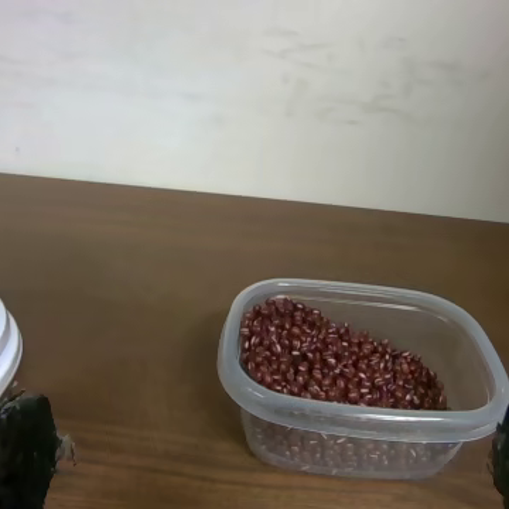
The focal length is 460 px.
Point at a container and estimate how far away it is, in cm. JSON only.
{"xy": [318, 437], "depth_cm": 24.4}
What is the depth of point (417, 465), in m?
0.260
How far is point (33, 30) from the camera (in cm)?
53.7
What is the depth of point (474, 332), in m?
0.284
